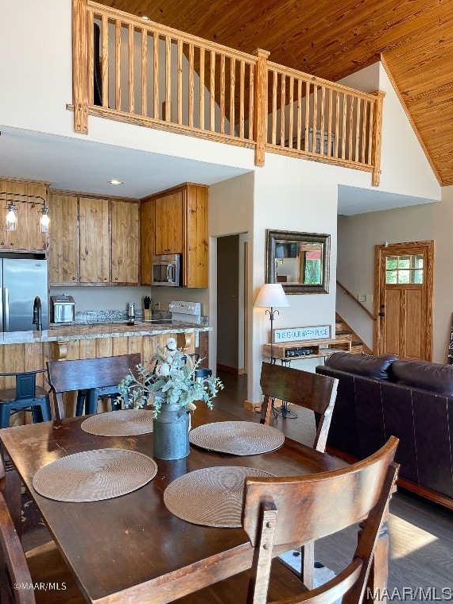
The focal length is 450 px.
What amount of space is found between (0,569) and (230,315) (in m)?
5.97

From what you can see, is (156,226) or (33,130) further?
(156,226)

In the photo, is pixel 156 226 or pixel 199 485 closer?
pixel 199 485

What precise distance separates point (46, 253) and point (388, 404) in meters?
4.42

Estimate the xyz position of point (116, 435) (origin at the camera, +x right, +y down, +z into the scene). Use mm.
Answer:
(-444, 541, 1801)

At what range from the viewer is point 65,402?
3.58 meters

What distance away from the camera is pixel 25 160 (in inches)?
179

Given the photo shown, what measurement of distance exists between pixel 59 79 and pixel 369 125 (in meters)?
4.00

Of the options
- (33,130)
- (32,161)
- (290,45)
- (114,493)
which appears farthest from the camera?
(290,45)

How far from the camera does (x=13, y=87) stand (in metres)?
3.50

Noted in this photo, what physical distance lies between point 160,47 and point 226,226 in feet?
9.29

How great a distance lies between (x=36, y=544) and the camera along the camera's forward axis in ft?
7.66

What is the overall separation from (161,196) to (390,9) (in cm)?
350

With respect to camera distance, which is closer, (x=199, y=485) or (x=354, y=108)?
(x=199, y=485)

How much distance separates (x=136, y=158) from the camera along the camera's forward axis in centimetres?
439

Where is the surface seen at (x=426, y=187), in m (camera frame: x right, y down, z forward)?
(2.87, -1.64, 6.40)

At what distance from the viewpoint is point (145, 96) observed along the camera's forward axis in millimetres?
4123

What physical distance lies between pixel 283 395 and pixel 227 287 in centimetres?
532

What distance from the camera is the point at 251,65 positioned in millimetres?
4746

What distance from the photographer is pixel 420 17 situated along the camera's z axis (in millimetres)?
4957

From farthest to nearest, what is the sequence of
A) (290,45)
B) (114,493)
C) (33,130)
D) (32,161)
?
1. (290,45)
2. (32,161)
3. (33,130)
4. (114,493)

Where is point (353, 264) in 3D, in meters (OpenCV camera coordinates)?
(2.24, -0.67, 7.87)

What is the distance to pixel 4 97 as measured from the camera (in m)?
3.48
